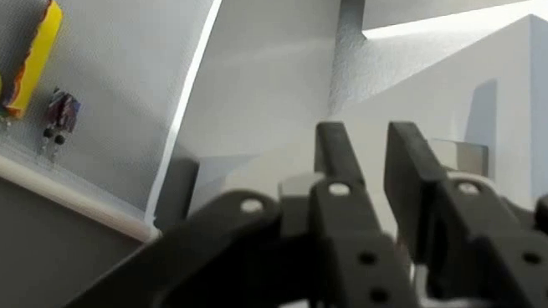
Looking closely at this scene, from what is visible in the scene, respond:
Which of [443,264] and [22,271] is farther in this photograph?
[22,271]

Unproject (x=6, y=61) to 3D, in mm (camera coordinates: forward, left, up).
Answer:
(437, 195, 67)

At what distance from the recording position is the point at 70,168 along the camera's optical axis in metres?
0.470

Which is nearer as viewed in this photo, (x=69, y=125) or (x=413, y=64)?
(x=69, y=125)

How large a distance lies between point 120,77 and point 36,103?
8.9 centimetres

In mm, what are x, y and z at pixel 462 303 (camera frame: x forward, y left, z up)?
(101, -30, -23)

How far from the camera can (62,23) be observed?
1.570ft

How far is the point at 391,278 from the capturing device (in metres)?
0.095

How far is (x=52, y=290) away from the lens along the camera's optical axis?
471 mm

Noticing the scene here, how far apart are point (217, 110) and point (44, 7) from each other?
0.746ft

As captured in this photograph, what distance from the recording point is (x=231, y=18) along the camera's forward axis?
68.4cm

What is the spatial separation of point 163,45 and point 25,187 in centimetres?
19.9

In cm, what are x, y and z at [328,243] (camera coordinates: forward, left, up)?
(10.4, -0.9, -1.5)

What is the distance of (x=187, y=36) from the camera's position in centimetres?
60.3

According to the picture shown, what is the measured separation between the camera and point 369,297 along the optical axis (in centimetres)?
9.1

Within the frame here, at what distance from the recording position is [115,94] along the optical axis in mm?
515

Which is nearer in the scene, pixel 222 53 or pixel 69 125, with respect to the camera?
pixel 69 125

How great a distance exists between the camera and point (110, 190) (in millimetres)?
501

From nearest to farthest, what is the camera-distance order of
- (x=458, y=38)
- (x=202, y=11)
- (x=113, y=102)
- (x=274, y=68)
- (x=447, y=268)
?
(x=447, y=268) → (x=113, y=102) → (x=202, y=11) → (x=274, y=68) → (x=458, y=38)

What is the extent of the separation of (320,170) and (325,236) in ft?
0.157

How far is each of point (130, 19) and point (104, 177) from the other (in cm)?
14.7

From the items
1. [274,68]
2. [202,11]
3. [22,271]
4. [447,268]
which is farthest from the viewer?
[274,68]

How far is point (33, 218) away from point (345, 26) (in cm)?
65.7
